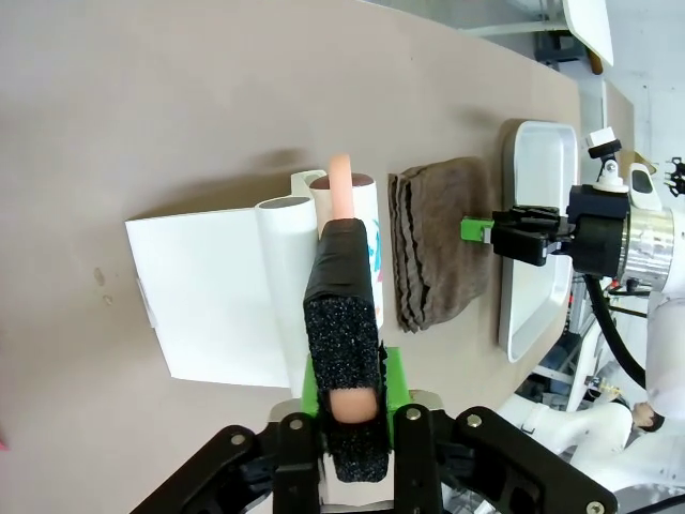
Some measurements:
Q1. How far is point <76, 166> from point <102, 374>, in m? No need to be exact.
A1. 0.12 m

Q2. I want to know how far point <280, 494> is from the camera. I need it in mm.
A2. 80 mm

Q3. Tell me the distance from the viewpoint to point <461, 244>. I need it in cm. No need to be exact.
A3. 41 cm

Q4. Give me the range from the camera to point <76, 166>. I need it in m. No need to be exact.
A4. 0.16 m

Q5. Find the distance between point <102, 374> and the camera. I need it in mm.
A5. 193 mm

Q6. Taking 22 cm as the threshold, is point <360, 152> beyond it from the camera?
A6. yes

